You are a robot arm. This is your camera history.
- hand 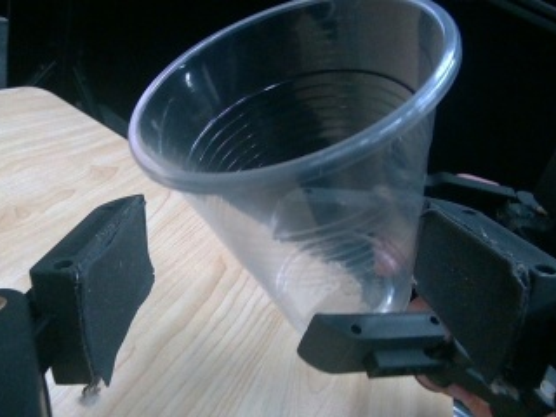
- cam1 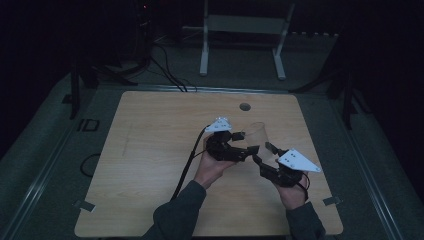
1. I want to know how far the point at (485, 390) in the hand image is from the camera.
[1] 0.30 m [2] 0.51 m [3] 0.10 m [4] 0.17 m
[3] 0.10 m
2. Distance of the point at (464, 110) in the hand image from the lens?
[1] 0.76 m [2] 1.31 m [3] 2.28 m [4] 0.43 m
[1] 0.76 m
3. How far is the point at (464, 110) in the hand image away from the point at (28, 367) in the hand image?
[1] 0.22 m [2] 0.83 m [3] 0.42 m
[2] 0.83 m
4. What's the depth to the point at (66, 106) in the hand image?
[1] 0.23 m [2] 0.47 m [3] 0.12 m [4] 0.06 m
[2] 0.47 m
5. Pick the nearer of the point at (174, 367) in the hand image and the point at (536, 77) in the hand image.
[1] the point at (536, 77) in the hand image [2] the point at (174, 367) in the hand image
[2] the point at (174, 367) in the hand image
